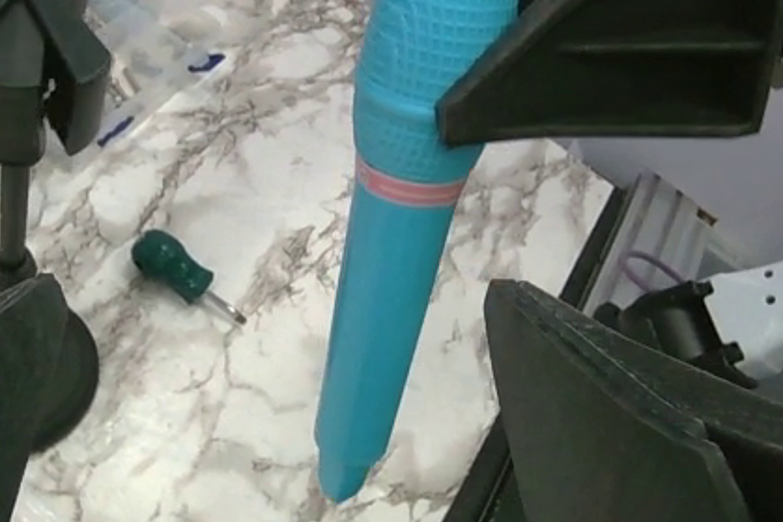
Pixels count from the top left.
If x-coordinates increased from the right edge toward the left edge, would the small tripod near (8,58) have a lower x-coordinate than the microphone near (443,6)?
No

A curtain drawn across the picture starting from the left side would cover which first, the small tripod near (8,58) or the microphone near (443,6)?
The small tripod

